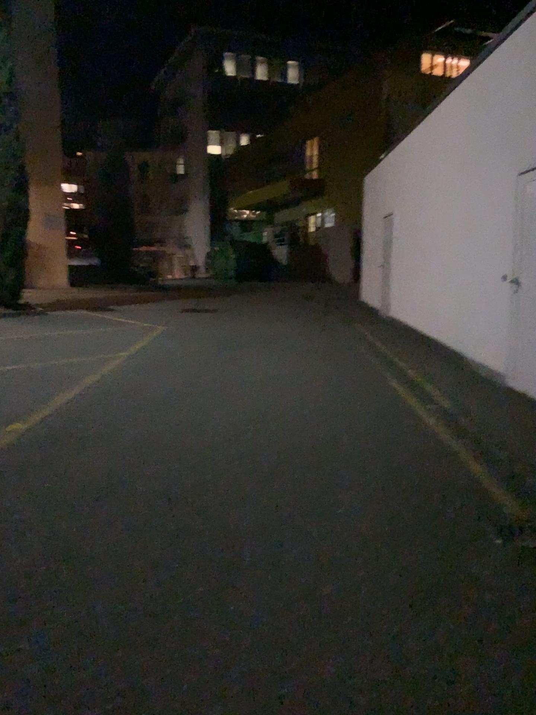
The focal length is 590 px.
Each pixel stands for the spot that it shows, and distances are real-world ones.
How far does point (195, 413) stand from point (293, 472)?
1450 mm

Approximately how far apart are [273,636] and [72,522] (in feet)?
4.38

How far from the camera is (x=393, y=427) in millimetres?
4746

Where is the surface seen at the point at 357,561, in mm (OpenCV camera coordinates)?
(421, 984, 2736)

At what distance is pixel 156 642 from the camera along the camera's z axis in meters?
2.12

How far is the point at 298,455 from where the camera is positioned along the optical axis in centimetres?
409

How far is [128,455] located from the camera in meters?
3.98

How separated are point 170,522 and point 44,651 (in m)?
1.02

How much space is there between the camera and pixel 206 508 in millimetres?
3205

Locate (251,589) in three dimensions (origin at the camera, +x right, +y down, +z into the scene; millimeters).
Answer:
(-65, 1001, 2457)

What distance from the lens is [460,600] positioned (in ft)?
7.97

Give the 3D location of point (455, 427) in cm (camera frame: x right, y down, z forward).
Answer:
(150, 62, 470)

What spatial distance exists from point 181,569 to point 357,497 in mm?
1245

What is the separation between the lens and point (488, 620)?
2.29 m

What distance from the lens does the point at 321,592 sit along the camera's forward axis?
2463 millimetres

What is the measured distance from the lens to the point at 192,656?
2.05 m

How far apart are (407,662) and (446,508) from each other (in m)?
1.39
